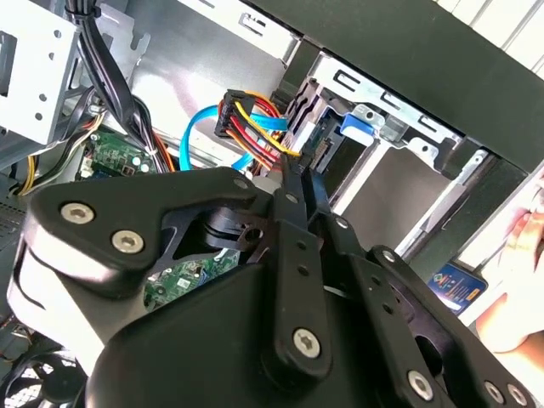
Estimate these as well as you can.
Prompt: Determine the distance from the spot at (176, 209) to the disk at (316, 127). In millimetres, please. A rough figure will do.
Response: 113

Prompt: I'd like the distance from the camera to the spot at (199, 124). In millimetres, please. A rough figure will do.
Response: 326

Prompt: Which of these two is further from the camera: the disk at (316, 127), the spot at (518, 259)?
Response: spot at (518, 259)

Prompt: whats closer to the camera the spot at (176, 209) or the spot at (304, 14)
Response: spot at (176, 209)

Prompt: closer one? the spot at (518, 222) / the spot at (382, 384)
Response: spot at (382, 384)

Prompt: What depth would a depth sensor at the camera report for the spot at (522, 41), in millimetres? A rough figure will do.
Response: 296

